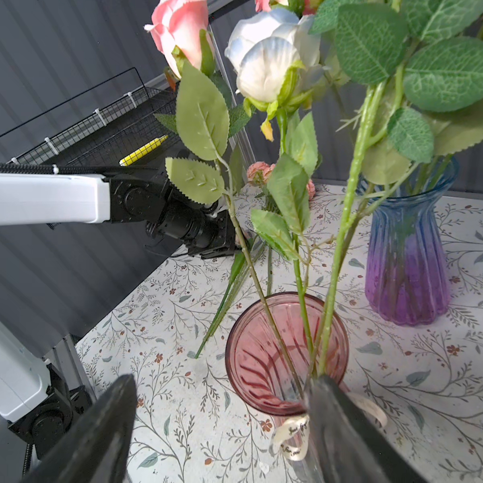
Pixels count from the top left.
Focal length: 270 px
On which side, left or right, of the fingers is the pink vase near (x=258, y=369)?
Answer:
Right.
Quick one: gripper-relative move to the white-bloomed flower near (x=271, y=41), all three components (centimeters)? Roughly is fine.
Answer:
3 cm right, 11 cm up, 15 cm forward.
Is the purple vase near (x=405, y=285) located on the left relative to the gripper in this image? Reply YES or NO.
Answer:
NO.
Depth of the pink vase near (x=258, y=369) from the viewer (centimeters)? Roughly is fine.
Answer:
24 cm.
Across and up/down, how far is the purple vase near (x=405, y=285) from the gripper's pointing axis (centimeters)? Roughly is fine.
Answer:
24 cm right, 12 cm down.
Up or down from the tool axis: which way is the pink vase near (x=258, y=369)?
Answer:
Down.
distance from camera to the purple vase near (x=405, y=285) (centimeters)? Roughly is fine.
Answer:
35 cm.
